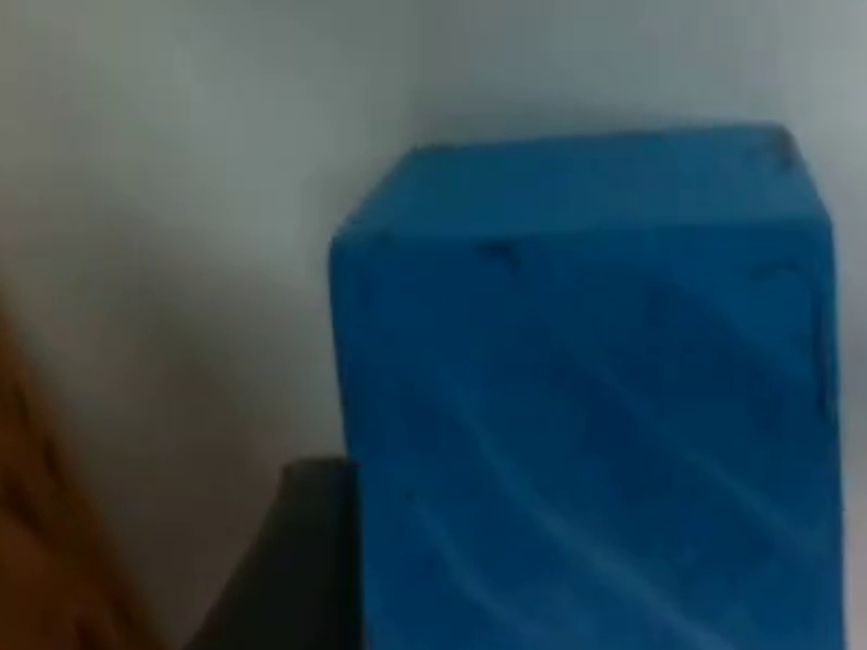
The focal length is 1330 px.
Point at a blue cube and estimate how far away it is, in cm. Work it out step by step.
Pixel: (589, 394)
Edge pixels: (345, 413), (838, 399)
Size in pixels = sqrt((838 - 345)^2 + (413 - 399)^2) = 493 px
Actual size ≈ 4.6 cm
Depth = focal length * actual size / size in pixels = 1330 * 4.6 / 493 = 12.4 cm
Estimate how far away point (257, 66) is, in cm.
17.8
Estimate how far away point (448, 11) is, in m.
0.170
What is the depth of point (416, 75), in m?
0.173
